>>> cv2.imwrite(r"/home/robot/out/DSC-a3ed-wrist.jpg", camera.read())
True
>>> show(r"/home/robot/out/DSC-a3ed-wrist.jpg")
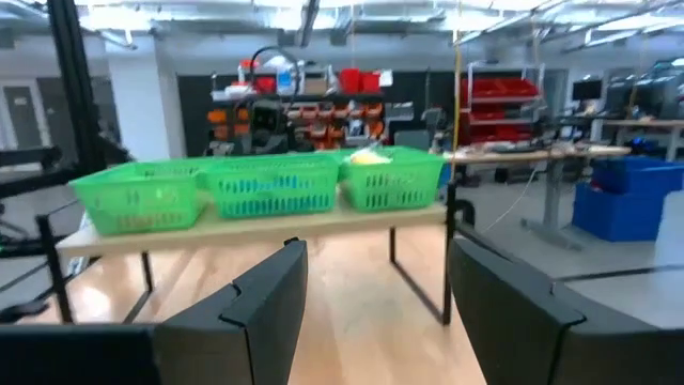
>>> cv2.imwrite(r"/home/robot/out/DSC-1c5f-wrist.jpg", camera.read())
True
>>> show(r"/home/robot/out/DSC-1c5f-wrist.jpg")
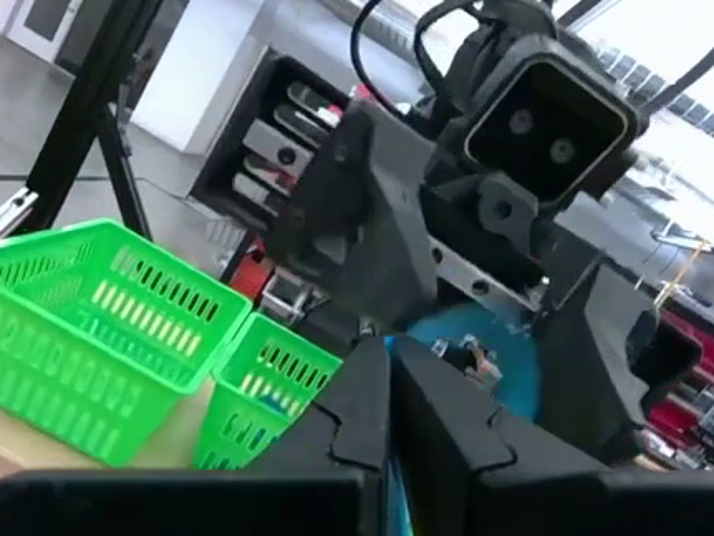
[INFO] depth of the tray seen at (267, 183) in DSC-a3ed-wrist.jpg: 37.5cm
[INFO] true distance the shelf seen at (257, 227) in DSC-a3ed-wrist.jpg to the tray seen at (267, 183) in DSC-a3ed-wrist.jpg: 5.0cm
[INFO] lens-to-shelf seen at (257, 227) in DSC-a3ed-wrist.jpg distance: 35.5cm
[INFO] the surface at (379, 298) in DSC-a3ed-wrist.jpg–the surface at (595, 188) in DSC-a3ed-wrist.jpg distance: 304.0cm
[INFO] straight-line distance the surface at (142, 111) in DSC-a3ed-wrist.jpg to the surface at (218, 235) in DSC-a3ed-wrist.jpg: 465.9cm
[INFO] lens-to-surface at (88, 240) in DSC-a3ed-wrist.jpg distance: 33.0cm
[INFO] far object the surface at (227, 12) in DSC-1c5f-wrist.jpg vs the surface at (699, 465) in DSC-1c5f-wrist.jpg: the surface at (227, 12) in DSC-1c5f-wrist.jpg
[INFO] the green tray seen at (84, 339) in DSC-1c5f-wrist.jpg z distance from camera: 20.8cm
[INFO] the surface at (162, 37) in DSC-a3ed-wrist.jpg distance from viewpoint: 406.6cm
